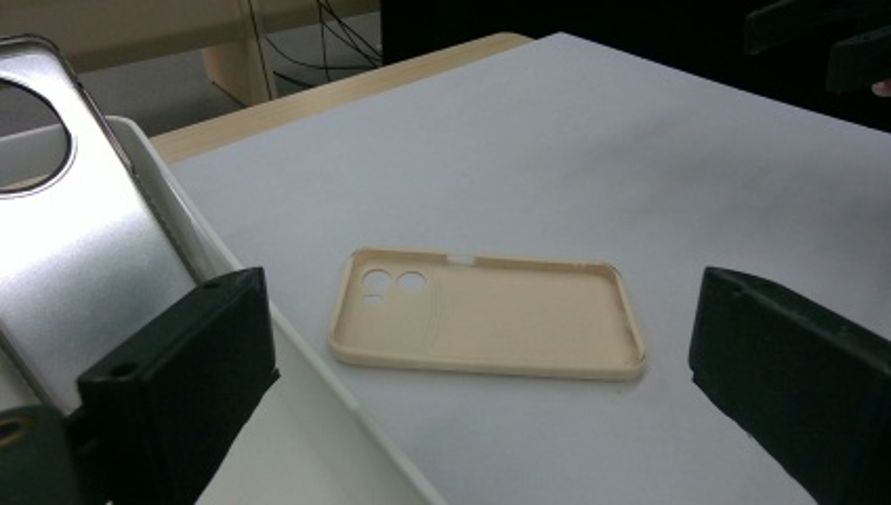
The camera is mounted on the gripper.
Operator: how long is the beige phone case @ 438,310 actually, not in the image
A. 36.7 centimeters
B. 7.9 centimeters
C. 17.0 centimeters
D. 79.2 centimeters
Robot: C
